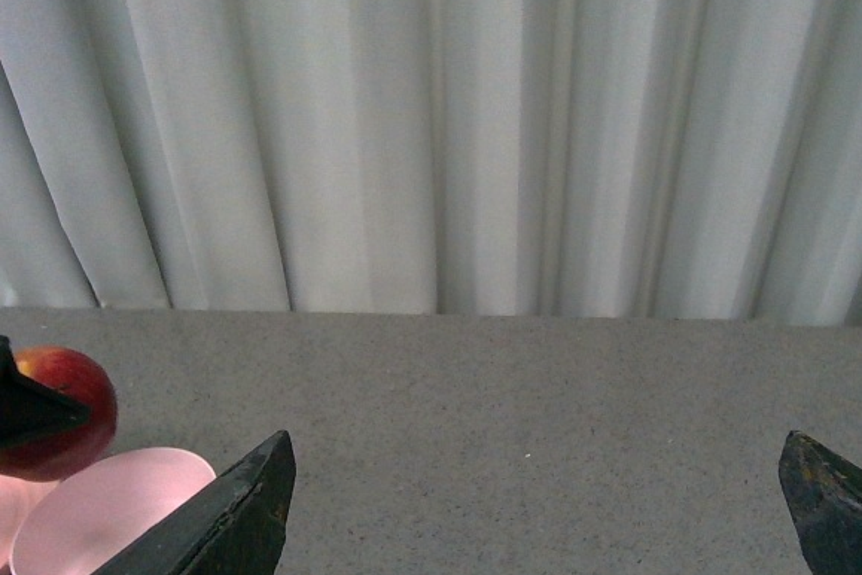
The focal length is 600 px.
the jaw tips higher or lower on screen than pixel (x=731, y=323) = Lower
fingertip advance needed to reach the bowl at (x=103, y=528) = 20.7 cm
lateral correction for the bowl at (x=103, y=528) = Left
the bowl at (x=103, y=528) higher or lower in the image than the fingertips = Lower
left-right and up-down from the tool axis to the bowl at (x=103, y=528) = 27.4 cm to the left, 27.1 cm down
